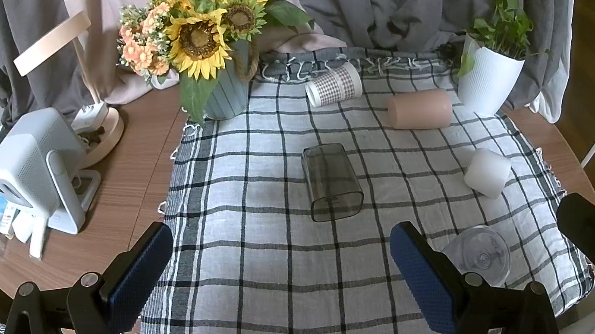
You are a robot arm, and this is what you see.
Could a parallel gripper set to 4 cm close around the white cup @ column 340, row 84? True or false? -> False.
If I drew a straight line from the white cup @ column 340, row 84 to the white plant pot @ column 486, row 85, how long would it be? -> Roughly 30.5 cm.
